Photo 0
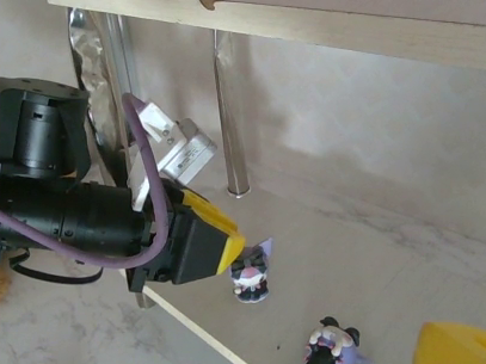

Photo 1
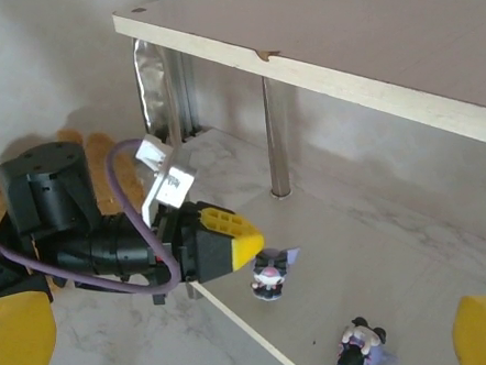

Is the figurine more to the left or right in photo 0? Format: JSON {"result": "right"}
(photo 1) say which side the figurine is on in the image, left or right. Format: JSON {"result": "right"}
